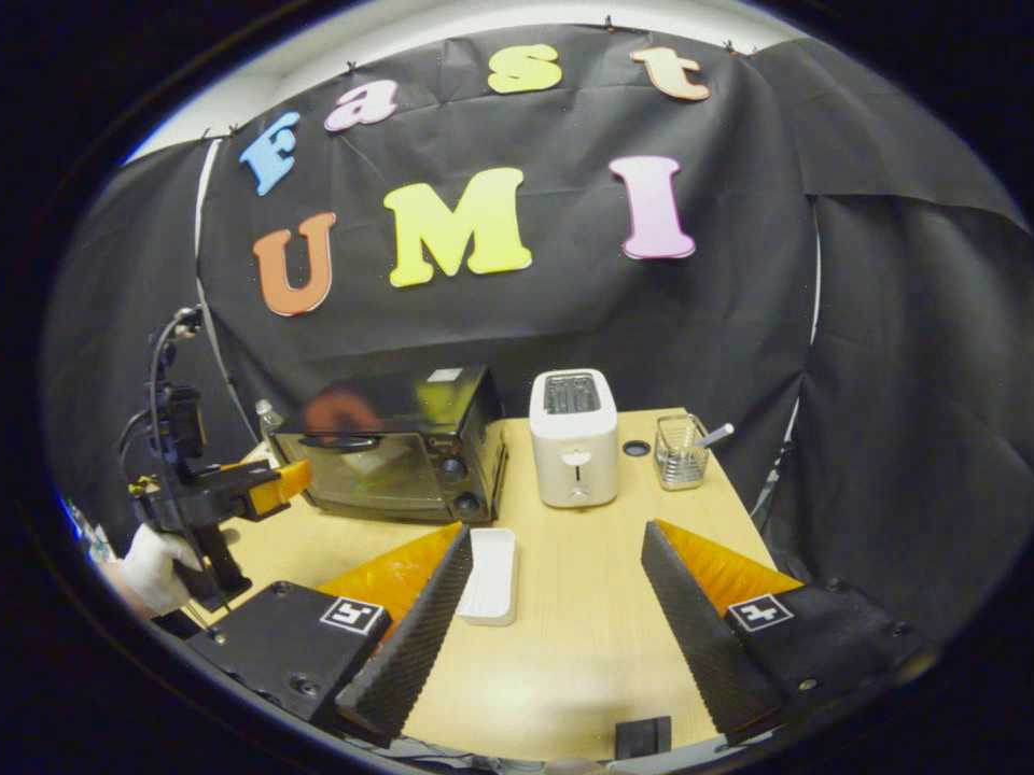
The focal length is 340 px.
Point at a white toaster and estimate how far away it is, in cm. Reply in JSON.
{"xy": [574, 436], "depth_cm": 46.2}
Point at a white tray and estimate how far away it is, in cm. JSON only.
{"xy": [488, 560], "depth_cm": 42.1}
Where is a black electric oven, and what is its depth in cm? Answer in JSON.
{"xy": [395, 458], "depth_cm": 43.2}
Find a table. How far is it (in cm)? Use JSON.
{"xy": [594, 635], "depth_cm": 30.5}
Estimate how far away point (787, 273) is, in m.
0.653
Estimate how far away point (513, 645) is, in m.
0.301
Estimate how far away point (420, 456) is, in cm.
42.8
